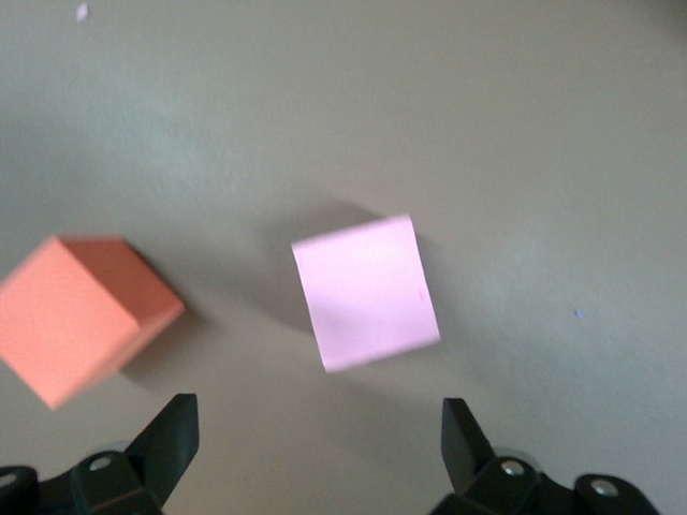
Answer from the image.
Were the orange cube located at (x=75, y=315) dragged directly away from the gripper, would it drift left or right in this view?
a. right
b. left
b
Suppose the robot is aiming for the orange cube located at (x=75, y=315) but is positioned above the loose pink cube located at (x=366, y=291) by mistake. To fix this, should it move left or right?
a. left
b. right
a
